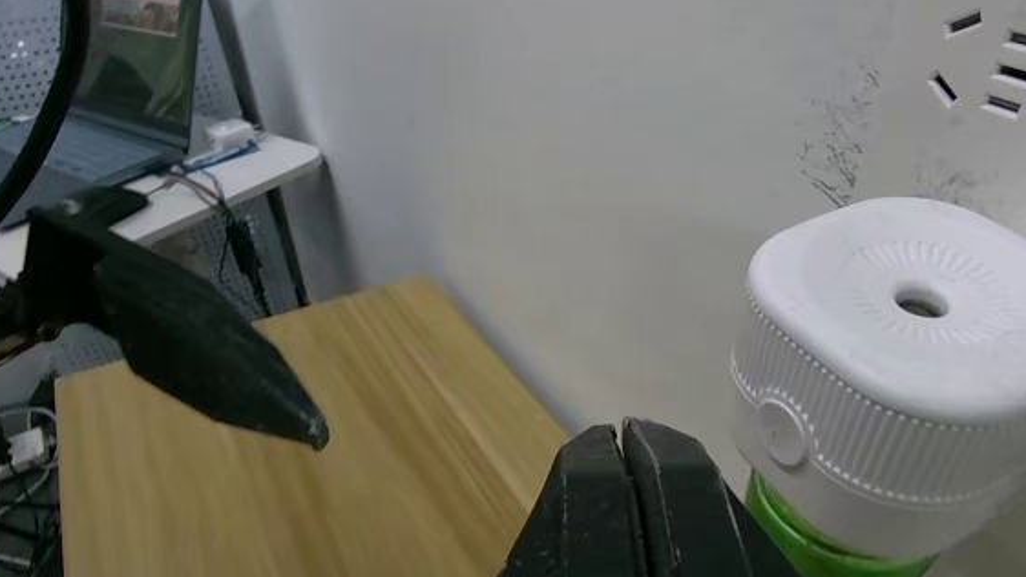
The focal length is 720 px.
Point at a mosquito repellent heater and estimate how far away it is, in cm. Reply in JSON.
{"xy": [922, 349], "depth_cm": 11.4}
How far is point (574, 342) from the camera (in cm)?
45.0
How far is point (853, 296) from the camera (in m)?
0.125
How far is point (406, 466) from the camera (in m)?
0.441
